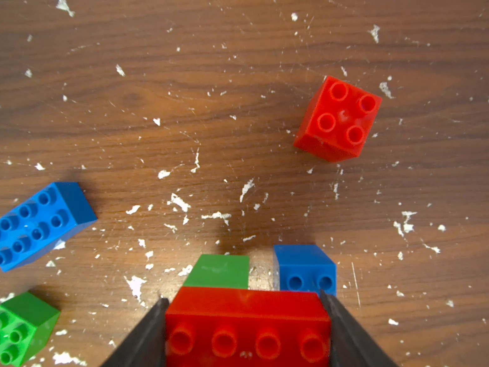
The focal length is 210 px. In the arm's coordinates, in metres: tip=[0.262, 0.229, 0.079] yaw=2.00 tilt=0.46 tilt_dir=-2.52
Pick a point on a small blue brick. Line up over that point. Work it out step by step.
Small blue brick: at (303, 267)
Spot straight below the gripper: (240, 310)
Error right in the image ≈ 0.033 m
Error up in the image ≈ 0.011 m
Image right, in the arm's axes = (cos(yaw), sin(yaw)) = (cos(2.00), sin(2.00)) = (-0.416, 0.909)
Image up, in the arm's axes = (-sin(yaw), cos(yaw)) = (-0.909, -0.416)
Move = error right × image right + error up × image up = 0.033 × (-0.416, 0.909) + 0.011 × (-0.909, -0.416) = (-0.024, 0.025) m
Goal = tip + move = (0.262, 0.229) + (-0.024, 0.025) = (0.238, 0.254) m
Distance to move = √((-0.024)² + 0.025²) = 0.035 m
Lined up to begin with (within 0.02 m)? 0.035 ≥ 0.02, so no
